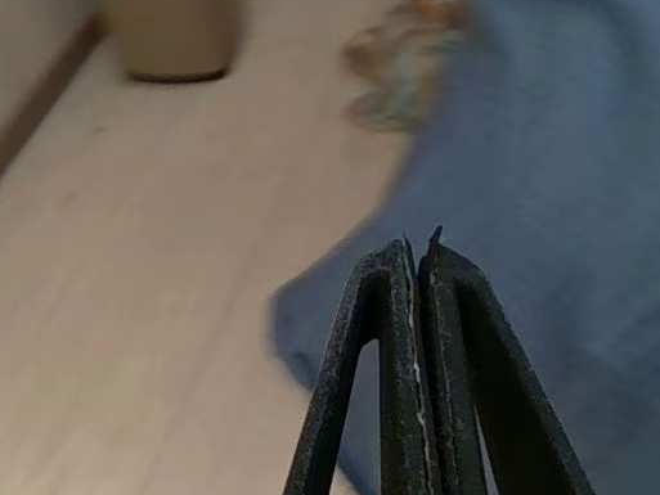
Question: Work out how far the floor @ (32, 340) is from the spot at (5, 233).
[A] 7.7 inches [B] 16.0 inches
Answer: [A] 7.7 inches

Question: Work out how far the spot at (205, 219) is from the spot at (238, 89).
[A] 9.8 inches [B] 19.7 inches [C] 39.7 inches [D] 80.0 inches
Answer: [A] 9.8 inches

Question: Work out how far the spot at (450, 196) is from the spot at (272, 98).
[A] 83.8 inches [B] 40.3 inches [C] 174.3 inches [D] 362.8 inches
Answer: [B] 40.3 inches

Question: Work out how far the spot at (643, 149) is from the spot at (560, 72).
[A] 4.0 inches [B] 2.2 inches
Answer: [B] 2.2 inches

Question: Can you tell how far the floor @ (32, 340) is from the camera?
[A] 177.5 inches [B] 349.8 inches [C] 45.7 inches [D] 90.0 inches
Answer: [C] 45.7 inches

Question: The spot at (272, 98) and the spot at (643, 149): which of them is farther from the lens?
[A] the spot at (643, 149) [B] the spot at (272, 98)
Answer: [B] the spot at (272, 98)

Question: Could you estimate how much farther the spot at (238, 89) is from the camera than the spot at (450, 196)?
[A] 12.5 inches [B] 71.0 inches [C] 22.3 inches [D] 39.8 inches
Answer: [D] 39.8 inches

